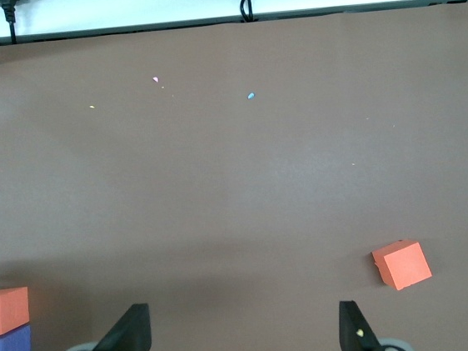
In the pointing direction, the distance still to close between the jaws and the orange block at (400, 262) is 336 mm.
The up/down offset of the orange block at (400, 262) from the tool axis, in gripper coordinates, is 97 mm down.
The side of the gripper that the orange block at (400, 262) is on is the right.
